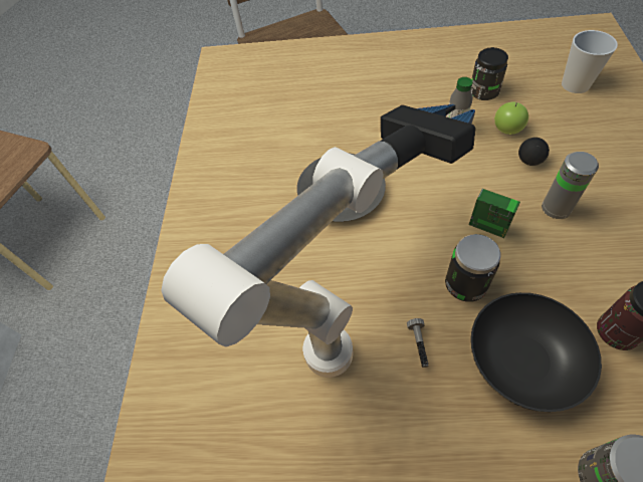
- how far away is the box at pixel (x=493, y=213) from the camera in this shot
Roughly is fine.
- 82 centimeters
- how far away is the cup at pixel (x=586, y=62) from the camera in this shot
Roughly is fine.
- 97 centimeters
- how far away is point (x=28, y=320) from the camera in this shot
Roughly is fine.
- 186 centimeters
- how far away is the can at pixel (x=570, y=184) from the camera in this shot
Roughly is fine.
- 78 centimeters
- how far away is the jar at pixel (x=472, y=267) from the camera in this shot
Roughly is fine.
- 70 centimeters
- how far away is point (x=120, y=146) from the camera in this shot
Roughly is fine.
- 238 centimeters
